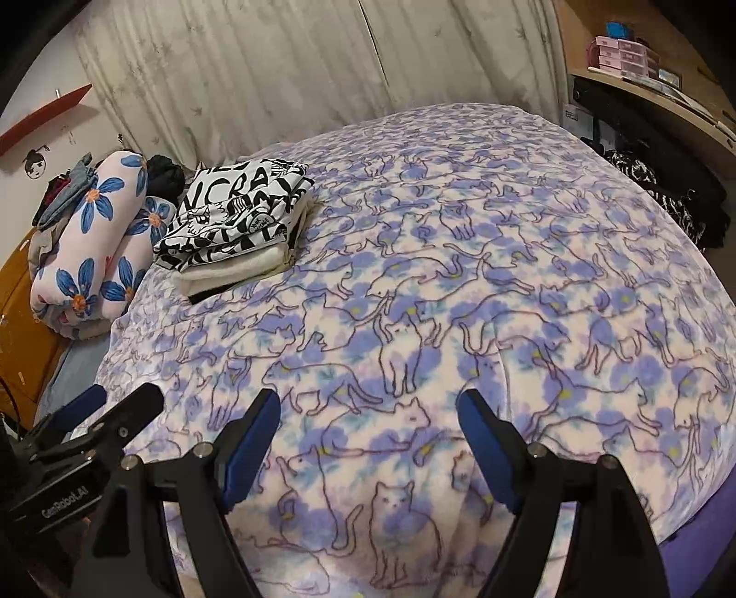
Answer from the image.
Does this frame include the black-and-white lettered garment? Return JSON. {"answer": true}
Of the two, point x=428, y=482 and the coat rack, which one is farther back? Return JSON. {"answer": null}
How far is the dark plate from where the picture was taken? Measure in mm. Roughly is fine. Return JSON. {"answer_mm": null}
